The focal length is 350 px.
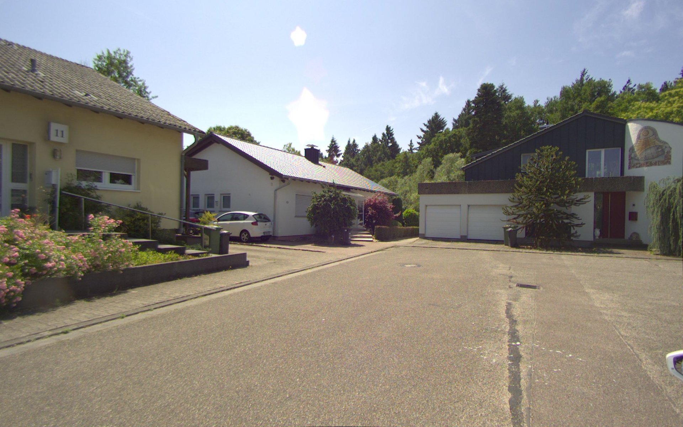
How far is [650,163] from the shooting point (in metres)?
17.7

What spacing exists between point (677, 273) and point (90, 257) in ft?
46.4

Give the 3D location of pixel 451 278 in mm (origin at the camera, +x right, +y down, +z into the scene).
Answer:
(2582, 1446, 8439)

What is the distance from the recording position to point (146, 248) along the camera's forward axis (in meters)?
7.99

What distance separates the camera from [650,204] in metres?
15.3

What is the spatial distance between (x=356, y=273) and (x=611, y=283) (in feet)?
19.8

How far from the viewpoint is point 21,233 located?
550cm

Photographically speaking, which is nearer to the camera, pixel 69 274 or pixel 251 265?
pixel 69 274

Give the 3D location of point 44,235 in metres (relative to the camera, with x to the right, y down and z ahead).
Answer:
(-5.29, 0.32, 6.20)

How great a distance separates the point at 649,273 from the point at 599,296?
4153mm

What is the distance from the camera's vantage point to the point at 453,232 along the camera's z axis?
22.6 meters

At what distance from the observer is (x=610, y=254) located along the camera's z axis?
555 inches

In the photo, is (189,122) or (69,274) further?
(189,122)

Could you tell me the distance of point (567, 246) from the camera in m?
17.6

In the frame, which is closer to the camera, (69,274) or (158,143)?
(69,274)

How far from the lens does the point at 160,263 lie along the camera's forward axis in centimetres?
760

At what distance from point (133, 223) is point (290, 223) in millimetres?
11647

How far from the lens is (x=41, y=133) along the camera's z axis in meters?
8.66

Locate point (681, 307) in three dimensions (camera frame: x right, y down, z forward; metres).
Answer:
(5.79, 1.51, 6.01)

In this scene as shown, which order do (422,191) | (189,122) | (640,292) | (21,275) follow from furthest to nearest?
(422,191) → (189,122) → (640,292) → (21,275)

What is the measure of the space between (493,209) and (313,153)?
51.0 feet

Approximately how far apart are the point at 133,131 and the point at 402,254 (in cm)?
995

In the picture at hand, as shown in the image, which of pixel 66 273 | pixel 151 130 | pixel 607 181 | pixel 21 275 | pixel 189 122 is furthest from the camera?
pixel 607 181
